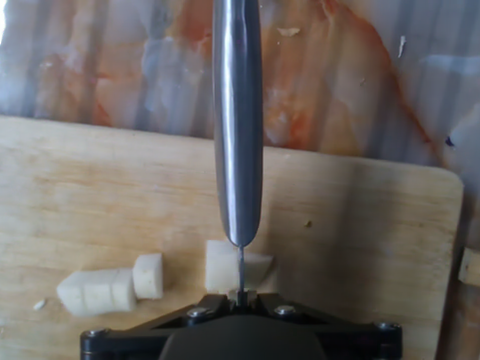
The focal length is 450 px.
Give your best guess for how wide the small slice is. Give it in inches. About 0.7 inches across.
How long does the small slice measure from end to end? Give it in inches. around 1.1 inches
The small slice at (147,275) and the wooden cutting board at (49,200): distance? Give it in inches. 3.4 inches
In this picture, how far from the camera is the small slice? Give it in inches. Roughly 10.8 inches.
